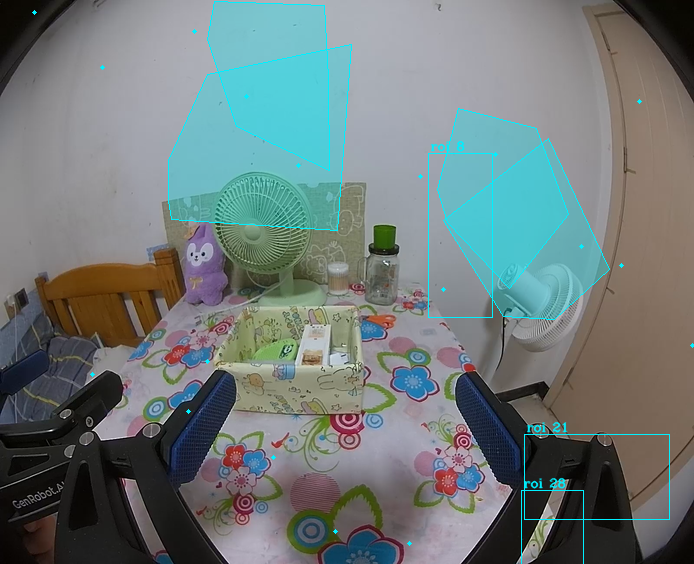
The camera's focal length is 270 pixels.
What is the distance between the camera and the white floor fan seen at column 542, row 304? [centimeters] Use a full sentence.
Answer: By my estimate, the white floor fan seen at column 542, row 304 is 62cm from the camera.
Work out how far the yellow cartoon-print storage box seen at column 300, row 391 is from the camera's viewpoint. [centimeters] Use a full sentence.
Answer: Looking through the camera, the yellow cartoon-print storage box seen at column 300, row 391 is about 32cm away.
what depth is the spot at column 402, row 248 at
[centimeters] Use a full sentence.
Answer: In camera coordinates, the spot at column 402, row 248 has a depth of 74cm.
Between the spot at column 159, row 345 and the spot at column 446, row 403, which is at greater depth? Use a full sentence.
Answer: Of the spot at column 159, row 345 and the spot at column 446, row 403, the camera is farther from the spot at column 159, row 345.
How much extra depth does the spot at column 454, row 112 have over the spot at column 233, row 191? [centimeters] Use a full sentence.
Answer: The camera's distance to the spot at column 454, row 112 is greater than its distance to the spot at column 233, row 191 by 11cm.
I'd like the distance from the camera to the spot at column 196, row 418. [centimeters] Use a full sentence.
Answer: By my estimate, the spot at column 196, row 418 is 7cm from the camera.
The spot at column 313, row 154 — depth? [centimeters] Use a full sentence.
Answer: The camera is separated from the spot at column 313, row 154 by 61cm.
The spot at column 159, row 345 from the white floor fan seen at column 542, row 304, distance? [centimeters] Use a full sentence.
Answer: Going straight from the spot at column 159, row 345 to the white floor fan seen at column 542, row 304 covers 100cm.
